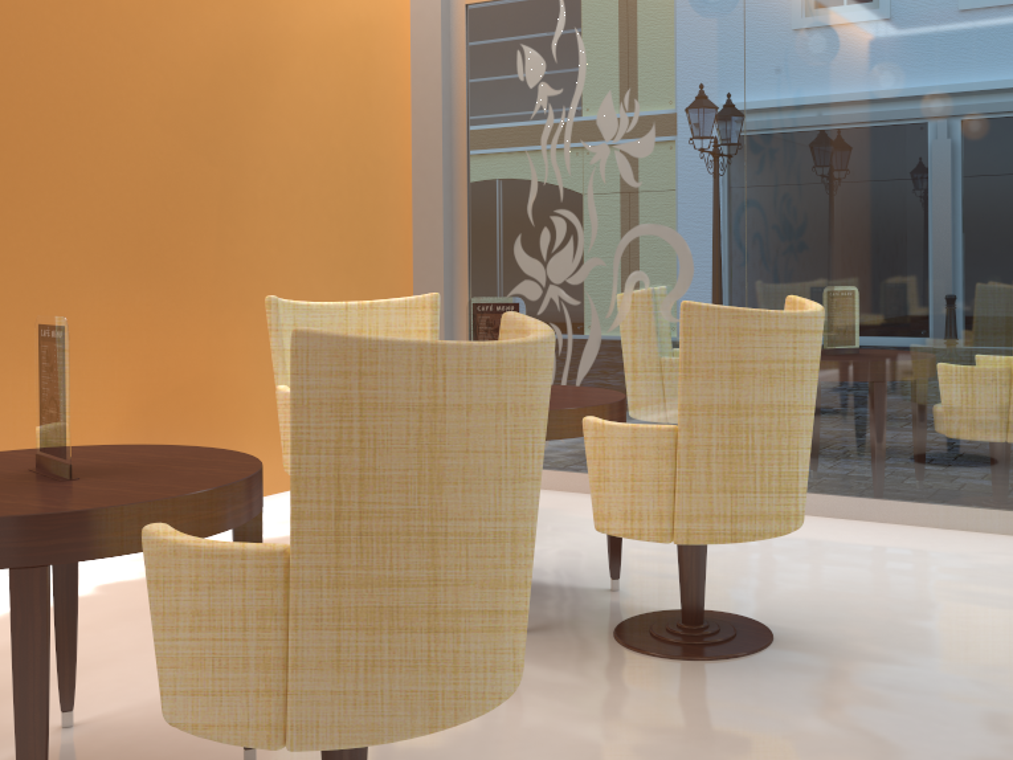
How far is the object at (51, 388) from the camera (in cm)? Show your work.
Edge pixels: (57, 316), (57, 477)
True span ≈ 34.0 cm
Apparent span = 477 - 316 = 161 px
Focal length ≈ 1170 px
Depth = focal length * true span / apparent span = 1170 * 34.0 / 161 = 247.1 cm
